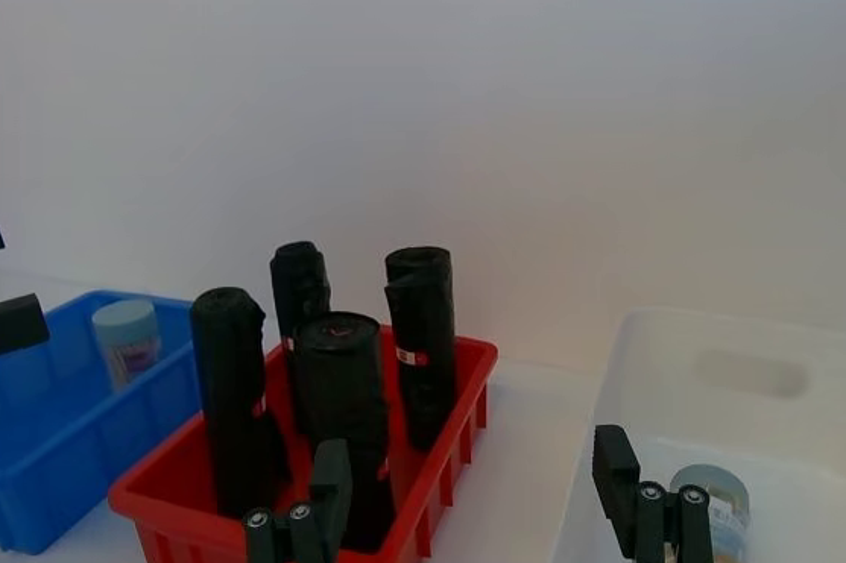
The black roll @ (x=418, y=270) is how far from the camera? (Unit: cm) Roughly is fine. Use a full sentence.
The distance from the camera to the black roll @ (x=418, y=270) is 41 cm.

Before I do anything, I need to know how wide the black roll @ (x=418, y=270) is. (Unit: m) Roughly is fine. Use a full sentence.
The width across the black roll @ (x=418, y=270) works out to 0.04 m.

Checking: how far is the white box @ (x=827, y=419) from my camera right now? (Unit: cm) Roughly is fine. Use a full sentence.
Along the camera's viewing axis, the white box @ (x=827, y=419) is 42 cm out.

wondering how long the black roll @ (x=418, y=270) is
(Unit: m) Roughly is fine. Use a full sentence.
The actual length of the black roll @ (x=418, y=270) is close to 0.16 m.

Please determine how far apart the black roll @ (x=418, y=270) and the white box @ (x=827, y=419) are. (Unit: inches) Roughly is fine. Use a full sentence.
Between the black roll @ (x=418, y=270) and the white box @ (x=827, y=419), the distance is 12 in.

